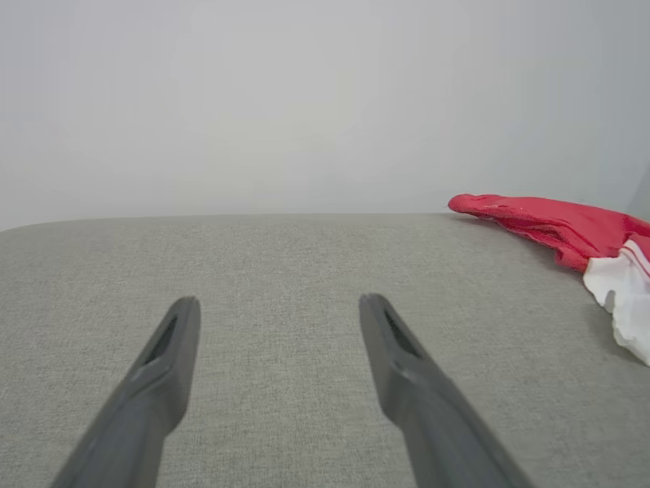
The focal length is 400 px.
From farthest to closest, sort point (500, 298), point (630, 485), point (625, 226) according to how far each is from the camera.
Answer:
point (625, 226) > point (500, 298) > point (630, 485)

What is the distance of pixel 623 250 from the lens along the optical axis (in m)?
0.382

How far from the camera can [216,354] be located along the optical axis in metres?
0.274

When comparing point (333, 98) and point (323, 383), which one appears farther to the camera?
point (333, 98)

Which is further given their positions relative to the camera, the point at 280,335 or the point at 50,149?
the point at 50,149

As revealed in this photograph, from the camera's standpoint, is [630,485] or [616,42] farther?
[616,42]

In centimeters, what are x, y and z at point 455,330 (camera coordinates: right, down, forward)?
(9.6, 6.5, 31.1)

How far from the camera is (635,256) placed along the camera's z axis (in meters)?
0.375

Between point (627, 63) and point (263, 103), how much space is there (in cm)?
56.3

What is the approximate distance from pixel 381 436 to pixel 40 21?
0.578m

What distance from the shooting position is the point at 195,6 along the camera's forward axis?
47.6 centimetres

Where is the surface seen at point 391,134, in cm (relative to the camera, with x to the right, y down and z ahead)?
(9.7, -16.4, 61.6)

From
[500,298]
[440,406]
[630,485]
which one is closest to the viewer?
[440,406]

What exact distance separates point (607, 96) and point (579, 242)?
1.344 ft

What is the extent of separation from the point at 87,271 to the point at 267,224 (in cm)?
19.0

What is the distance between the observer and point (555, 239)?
0.417 metres

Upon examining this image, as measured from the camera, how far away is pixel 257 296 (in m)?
0.331

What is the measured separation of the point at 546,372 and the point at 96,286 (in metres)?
0.355

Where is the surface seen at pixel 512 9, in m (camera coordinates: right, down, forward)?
(0.254, -0.319, 0.568)

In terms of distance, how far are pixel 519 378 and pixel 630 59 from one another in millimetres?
622

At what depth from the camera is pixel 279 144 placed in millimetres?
585

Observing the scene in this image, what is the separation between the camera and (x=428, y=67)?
580 mm

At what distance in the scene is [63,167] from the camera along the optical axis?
0.536m
